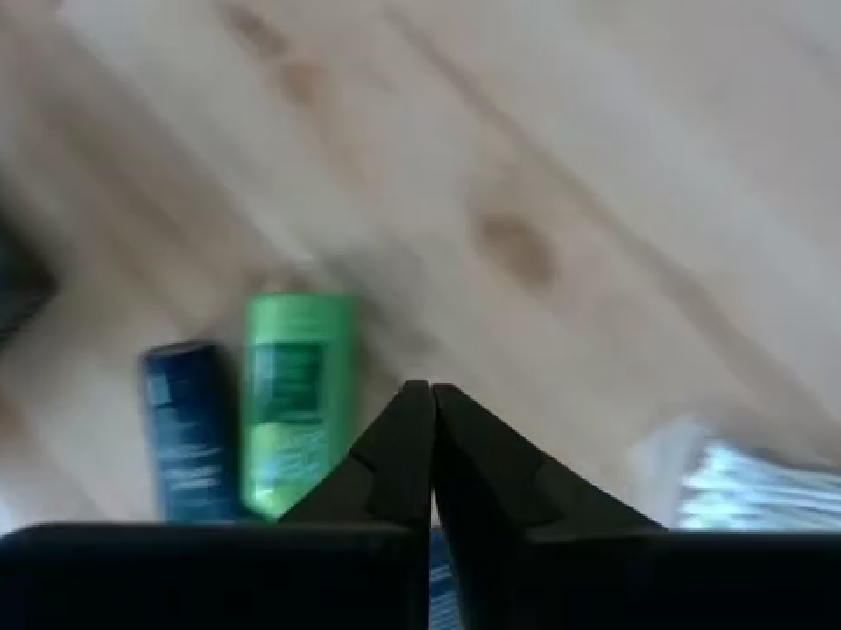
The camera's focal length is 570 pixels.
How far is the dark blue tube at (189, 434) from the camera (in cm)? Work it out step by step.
Real size ≈ 3.1 cm
Edges: (149, 441), (236, 428)
Size in pixels = √((236 − 149)² + (441 − 428)²) = 88 px
Depth = focal length × real size / size in pixels = 570 × 3.1 / 88 = 20.1 cm
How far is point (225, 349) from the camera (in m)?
0.225
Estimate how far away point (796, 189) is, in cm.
18.9
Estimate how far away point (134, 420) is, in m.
0.233
